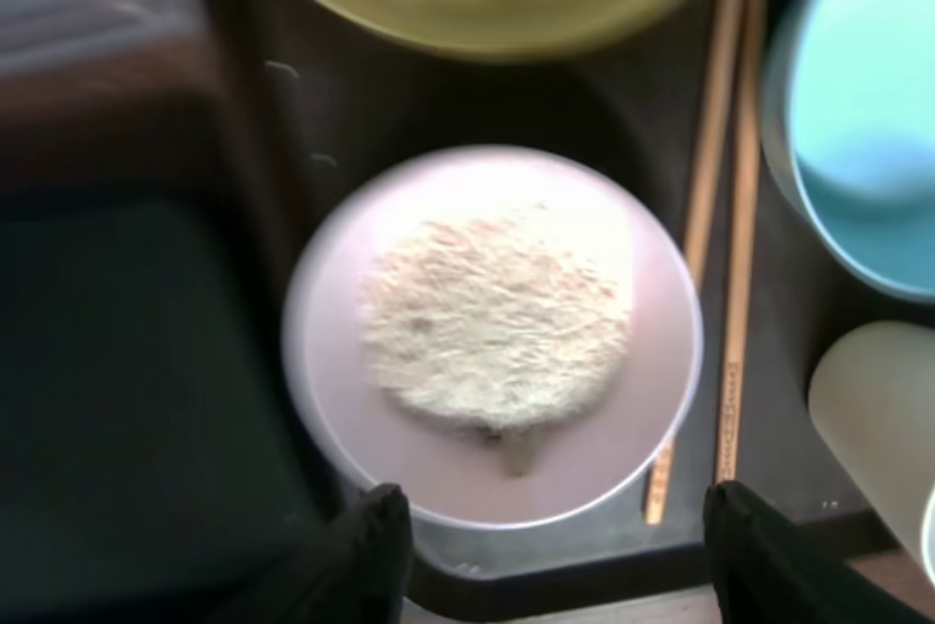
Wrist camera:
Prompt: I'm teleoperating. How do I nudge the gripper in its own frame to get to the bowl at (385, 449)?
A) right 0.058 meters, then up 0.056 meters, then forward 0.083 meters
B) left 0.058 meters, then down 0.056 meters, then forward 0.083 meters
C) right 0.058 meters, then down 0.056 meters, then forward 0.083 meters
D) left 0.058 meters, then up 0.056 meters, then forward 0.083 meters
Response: B) left 0.058 meters, then down 0.056 meters, then forward 0.083 meters

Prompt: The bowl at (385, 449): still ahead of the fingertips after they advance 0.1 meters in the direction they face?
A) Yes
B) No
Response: B) No

